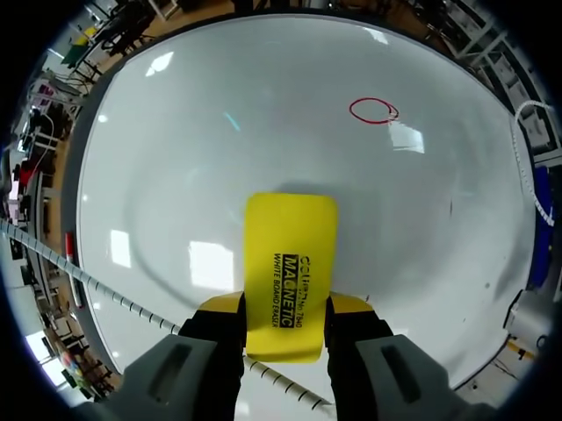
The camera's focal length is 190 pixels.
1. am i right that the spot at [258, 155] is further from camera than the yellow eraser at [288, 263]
yep
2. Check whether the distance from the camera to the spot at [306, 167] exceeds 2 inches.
yep
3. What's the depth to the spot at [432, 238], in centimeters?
Roughly 11.7 centimeters from the viewpoint.
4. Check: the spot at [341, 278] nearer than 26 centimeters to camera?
yep
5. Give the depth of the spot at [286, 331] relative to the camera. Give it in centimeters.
That's 8.5 centimeters.
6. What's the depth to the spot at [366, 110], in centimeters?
I'd estimate 12.2 centimeters.
